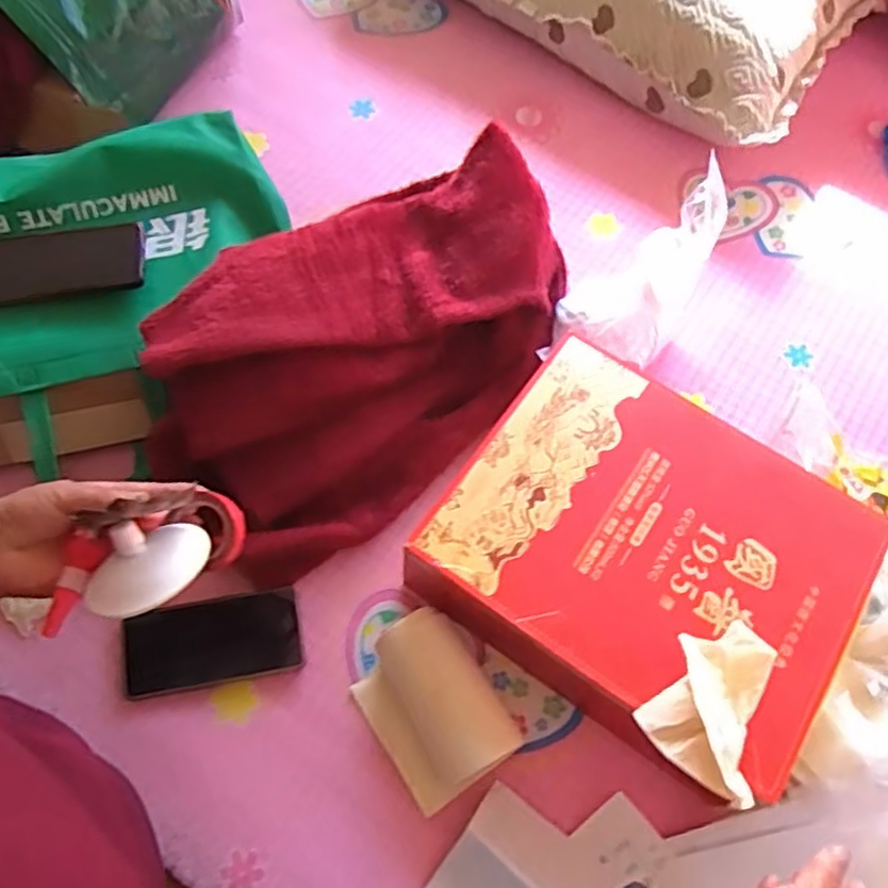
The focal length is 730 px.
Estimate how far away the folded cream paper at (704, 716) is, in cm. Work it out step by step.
Endpoints: (736, 620), (736, 810)
Physical size ≈ 14.4 cm
Apparent size = 810 − 620 = 190 px
Distance from the camera = focal length × physical size / apparent size = 730 × 14.4 / 190 = 55.3 cm
